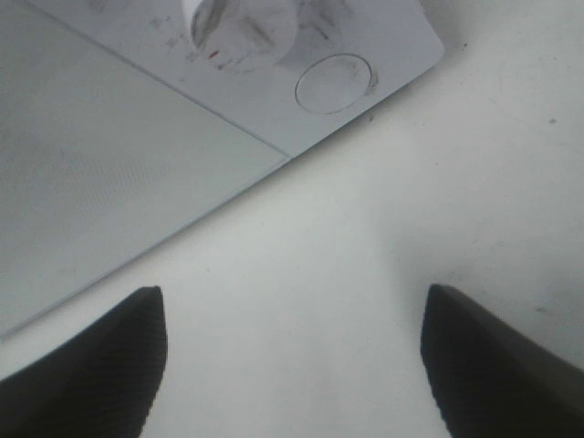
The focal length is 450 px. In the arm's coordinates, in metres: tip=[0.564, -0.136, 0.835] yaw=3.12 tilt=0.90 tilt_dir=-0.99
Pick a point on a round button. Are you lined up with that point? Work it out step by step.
Round button: at (335, 82)
Going straight down, the gripper lands at: (419, 336)
Error right in the image ≈ -0.012 m
Error up in the image ≈ 0.108 m
Image right, in the arm's axes = (cos(yaw), sin(yaw)) = (cos(3.12), sin(3.12)) = (-1.000, 0.022)
Image up, in the arm's axes = (-sin(yaw), cos(yaw)) = (-0.022, -1.000)
Move = error right × image right + error up × image up = -0.012 × (-1.000, 0.022) + 0.108 × (-0.022, -1.000) = (0.010, -0.108) m
New position = tip + move = (0.564, -0.136) + (0.010, -0.108) = (0.574, -0.244) m
Length of the move = √(0.010² + (-0.108)²) = 0.108 m
Lined up (within 0.02 m)? 0.108 ≥ 0.02, so no
